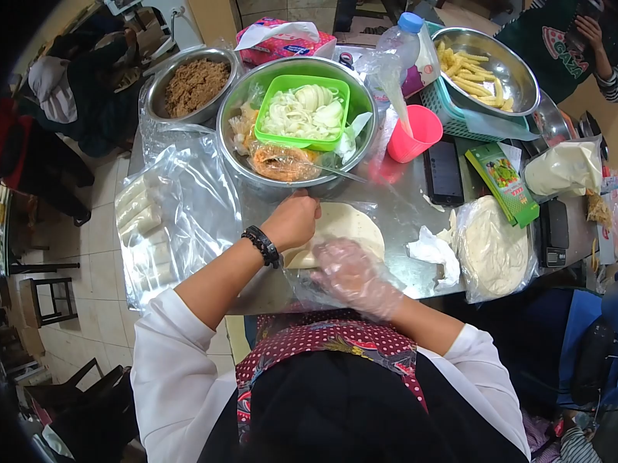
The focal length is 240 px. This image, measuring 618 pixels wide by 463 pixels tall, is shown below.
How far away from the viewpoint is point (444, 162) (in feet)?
1.339

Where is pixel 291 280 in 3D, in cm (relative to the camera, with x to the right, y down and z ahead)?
(-2.9, 8.1, 38.6)

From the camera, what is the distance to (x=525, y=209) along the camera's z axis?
33.2 cm

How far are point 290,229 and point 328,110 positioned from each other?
231mm

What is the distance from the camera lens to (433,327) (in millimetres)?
305

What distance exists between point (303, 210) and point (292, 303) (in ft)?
0.533

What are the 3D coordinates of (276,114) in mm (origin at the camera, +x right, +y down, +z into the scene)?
(-60, -202, 373)

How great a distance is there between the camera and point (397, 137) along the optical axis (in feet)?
1.330

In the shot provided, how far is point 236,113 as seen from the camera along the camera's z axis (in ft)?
1.291

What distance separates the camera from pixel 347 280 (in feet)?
1.072

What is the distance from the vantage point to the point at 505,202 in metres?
0.351

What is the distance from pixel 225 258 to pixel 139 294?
229 millimetres

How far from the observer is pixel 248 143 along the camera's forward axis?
37.3 centimetres

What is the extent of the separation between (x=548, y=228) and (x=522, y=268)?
0.131 metres

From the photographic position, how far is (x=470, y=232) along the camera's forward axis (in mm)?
371

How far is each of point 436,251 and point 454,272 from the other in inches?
2.06

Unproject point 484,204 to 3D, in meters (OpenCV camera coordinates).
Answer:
(0.343, -0.059, 0.374)

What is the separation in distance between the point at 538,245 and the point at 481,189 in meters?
0.222
